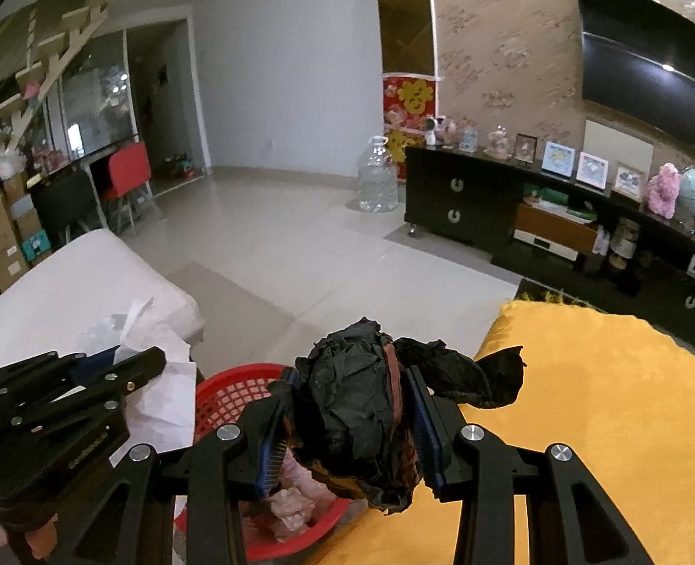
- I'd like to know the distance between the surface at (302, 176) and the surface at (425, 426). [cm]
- 240.4 centimetres
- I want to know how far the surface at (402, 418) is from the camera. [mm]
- 93 millimetres
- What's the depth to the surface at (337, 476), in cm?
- 8.7 centimetres
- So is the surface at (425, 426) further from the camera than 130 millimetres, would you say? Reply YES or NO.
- NO
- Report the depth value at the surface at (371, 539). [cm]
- 17.3 centimetres
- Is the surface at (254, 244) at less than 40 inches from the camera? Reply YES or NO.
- NO
